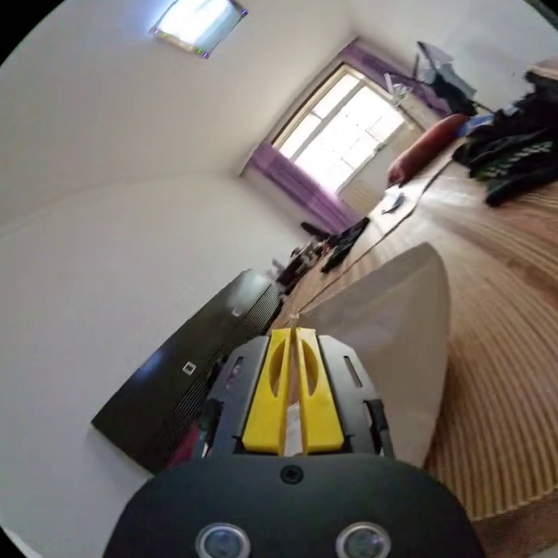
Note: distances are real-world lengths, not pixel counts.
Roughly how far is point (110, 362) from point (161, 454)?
0.734 m

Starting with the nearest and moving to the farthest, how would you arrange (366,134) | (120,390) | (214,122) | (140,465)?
1. (140,465)
2. (120,390)
3. (214,122)
4. (366,134)

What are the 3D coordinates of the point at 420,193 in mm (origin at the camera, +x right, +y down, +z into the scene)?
(668, -432, 854)

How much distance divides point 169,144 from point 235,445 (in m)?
3.478

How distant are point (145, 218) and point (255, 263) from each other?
1520 mm

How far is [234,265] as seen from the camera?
258.4cm

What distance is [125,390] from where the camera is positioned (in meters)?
1.119

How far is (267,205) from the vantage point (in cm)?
436.2

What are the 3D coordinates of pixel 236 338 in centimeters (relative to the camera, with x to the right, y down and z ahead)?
(-38.5, 52.6, 185.0)

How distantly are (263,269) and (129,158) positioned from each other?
2.313 m

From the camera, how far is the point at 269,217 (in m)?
4.027

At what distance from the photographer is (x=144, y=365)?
4.291ft

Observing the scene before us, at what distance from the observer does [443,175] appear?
726mm

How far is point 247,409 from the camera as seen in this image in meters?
0.064

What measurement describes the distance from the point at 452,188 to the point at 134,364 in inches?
81.06

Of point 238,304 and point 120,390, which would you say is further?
point 238,304

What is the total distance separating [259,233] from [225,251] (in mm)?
889

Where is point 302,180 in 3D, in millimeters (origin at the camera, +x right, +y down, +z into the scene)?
(463, -2026, 4164)

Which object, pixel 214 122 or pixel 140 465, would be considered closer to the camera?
pixel 140 465

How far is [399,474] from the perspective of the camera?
3.3 centimetres

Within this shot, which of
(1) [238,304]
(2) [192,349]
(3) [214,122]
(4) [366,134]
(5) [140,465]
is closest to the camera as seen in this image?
(5) [140,465]

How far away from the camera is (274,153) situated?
411.3cm

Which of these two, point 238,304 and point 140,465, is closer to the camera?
point 140,465
